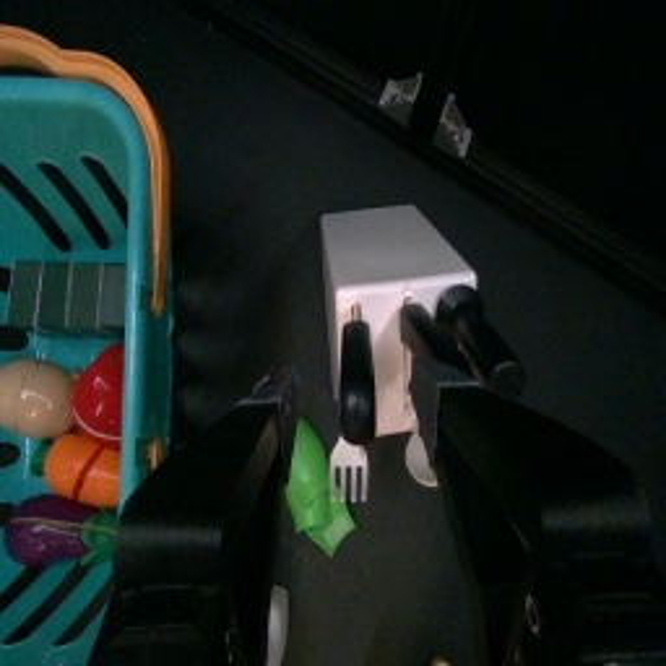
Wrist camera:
Input: I need to know: is the small white fork nearer the camera than pixel (532, 264) is?
Output: yes
Input: I'm trying to figure out if pixel (318, 287) or pixel (68, 479) is closer to the camera. Which?
Output: pixel (68, 479)
Input: Give the pixel coordinates of the blue basket.
Output: (79, 131)
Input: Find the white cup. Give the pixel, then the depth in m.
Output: I can't answer that: there isn't a white cup in the photo.
Input: Is pixel (68, 620) located more distant from the camera compared to pixel (35, 352)?
Output: no
